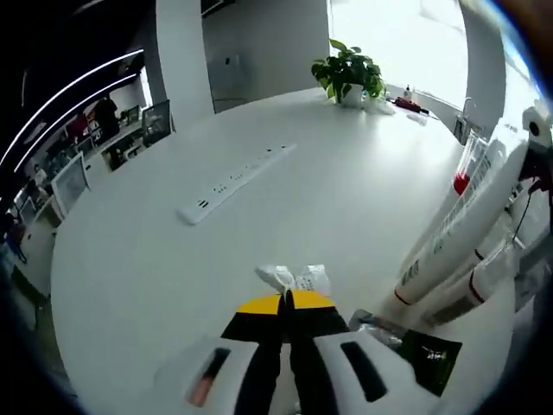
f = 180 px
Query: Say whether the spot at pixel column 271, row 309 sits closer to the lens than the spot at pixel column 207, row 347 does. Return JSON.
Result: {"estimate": false}
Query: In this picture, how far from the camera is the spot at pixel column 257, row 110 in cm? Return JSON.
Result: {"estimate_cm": 76.9}
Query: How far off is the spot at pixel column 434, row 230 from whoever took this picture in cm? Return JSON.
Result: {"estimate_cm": 19.8}
